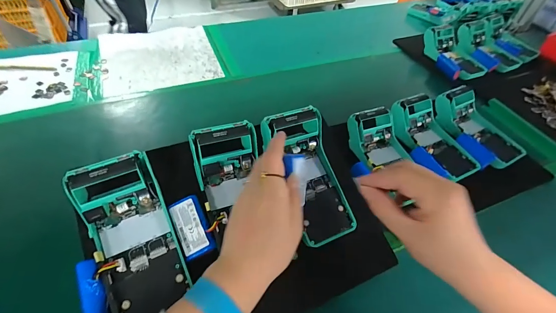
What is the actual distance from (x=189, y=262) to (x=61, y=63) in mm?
637

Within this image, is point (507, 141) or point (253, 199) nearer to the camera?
point (253, 199)

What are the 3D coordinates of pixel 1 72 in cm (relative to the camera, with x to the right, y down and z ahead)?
(-60.7, -18.5, 61.4)

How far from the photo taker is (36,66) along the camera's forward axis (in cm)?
64.1

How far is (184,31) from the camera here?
0.81 metres

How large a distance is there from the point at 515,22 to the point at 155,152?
116.5cm

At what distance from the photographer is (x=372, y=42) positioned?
2.689 feet

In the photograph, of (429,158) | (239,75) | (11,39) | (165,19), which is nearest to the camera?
(429,158)

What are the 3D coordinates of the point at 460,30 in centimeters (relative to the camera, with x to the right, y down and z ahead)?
(50.2, -34.6, 77.1)

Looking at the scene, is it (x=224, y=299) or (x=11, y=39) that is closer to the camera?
(x=224, y=299)

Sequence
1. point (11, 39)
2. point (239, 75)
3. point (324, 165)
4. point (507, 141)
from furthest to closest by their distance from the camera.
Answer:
point (11, 39), point (239, 75), point (507, 141), point (324, 165)

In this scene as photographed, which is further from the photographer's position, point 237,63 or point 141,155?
point 237,63

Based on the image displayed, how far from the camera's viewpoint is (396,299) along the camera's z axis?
1.233 feet

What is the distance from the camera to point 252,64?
2.390 feet

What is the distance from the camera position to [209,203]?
335 mm

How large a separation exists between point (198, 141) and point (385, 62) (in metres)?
0.62

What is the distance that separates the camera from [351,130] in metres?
0.49

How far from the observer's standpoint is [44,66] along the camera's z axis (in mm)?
643

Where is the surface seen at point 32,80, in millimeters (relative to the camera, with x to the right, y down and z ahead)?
(-537, -167, 614)

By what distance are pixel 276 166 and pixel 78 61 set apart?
66.8cm

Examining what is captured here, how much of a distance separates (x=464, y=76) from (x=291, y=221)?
64.8 centimetres

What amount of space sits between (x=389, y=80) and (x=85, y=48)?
31.51 inches

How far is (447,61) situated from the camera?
0.69 m
